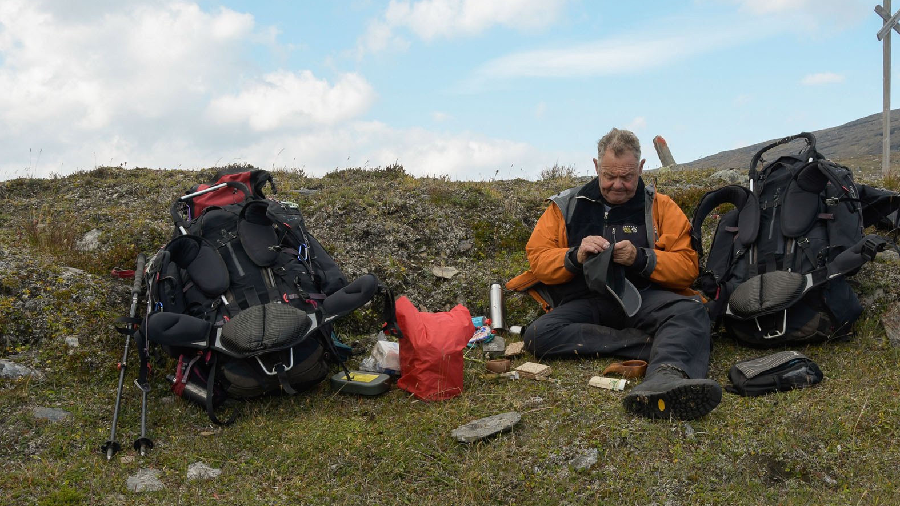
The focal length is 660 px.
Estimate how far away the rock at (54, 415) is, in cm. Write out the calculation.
Edges: (32, 414), (71, 415)
Actual size ≈ 28.7 cm
Size in pixels = √((71 − 32)² + (415 − 414)²) = 39 px
Depth = focal length × actual size ÷ size in pixels = 660 × 28.7 ÷ 39 = 485.7 cm
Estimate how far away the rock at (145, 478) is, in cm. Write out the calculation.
Edges: (126, 486), (163, 483)
Actual size ≈ 23.4 cm
Size in pixels = √((163 − 126)² + (486 − 483)²) = 37 px
Depth = focal length × actual size ÷ size in pixels = 660 × 23.4 ÷ 37 = 417.4 cm
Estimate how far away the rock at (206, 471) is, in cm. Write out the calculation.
Edges: (186, 472), (221, 471)
Actual size ≈ 23.2 cm
Size in pixels = √((221 − 186)² + (472 − 471)²) = 35 px
Depth = focal length × actual size ÷ size in pixels = 660 × 23.2 ÷ 35 = 437.5 cm
